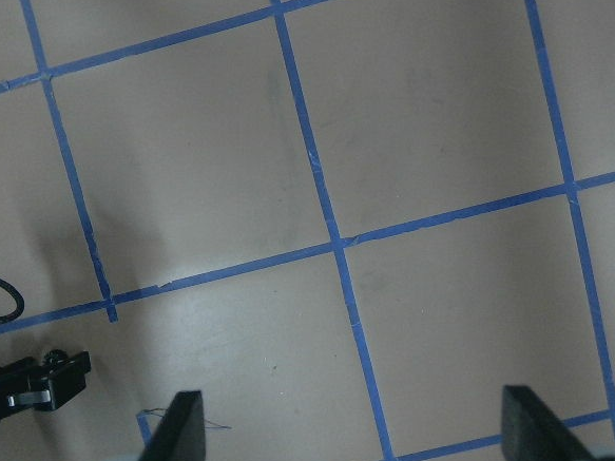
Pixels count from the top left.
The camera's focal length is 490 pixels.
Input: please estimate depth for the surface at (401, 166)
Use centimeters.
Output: 48.5cm
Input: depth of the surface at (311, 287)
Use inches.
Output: 19.8in
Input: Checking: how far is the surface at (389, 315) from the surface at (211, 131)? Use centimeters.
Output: 25.9cm
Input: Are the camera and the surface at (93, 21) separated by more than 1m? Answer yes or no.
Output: no
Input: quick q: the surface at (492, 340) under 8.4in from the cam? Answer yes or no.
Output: no
